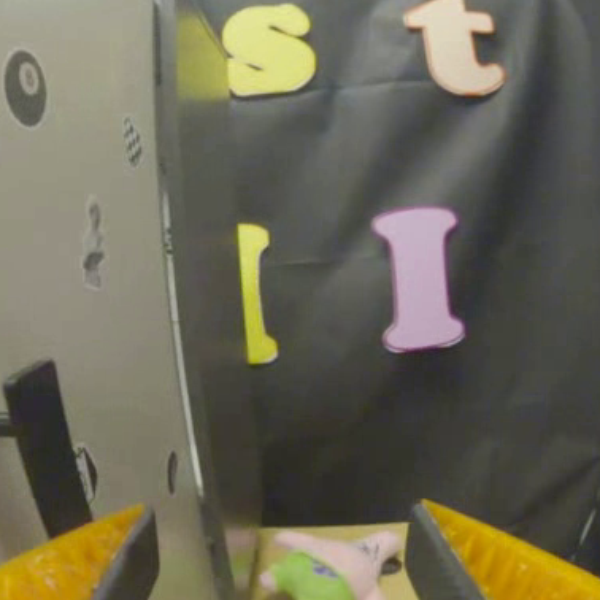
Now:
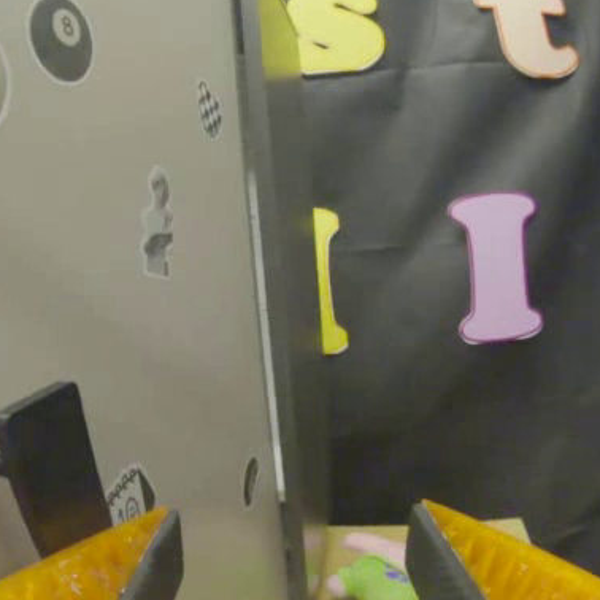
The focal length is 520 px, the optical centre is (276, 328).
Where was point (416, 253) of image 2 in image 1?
[342, 266]
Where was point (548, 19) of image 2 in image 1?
[476, 38]
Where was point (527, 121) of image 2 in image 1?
[452, 137]
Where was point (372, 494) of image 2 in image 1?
[302, 496]
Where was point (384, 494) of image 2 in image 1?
[315, 496]
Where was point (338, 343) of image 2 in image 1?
[267, 353]
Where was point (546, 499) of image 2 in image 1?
[479, 499]
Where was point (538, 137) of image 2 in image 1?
[463, 152]
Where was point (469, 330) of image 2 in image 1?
[392, 339]
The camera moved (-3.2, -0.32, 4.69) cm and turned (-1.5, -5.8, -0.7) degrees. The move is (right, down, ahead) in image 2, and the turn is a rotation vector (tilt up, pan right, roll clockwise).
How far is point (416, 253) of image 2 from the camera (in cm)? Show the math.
Same point in image 1: (342, 266)
Lens distortion: too large to triangulate
Depth ~ 93.4 cm
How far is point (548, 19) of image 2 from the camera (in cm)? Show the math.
Same point in image 1: (476, 38)
Lens distortion: too large to triangulate
Depth ~ 77.2 cm
